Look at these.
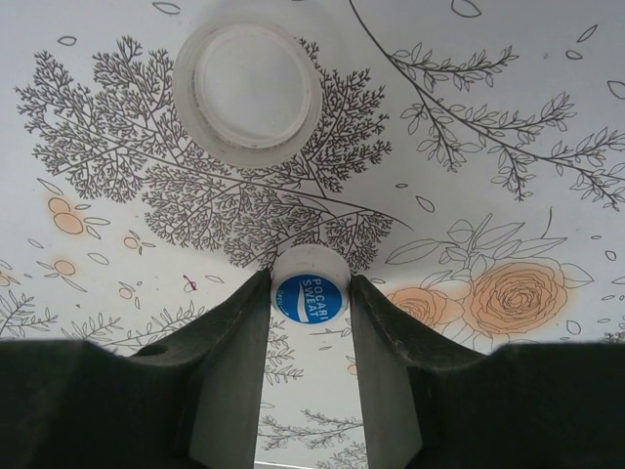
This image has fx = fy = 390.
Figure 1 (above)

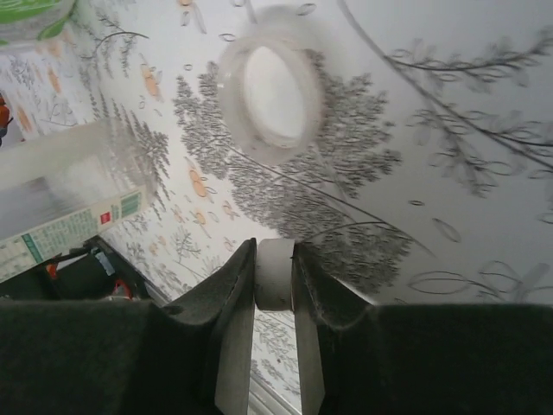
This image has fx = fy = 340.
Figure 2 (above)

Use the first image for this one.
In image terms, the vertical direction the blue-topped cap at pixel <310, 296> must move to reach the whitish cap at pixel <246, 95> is up.
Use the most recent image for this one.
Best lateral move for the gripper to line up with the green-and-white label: left.
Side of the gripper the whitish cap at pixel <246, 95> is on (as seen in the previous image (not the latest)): left
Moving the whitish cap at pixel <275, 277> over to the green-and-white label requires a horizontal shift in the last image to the left.
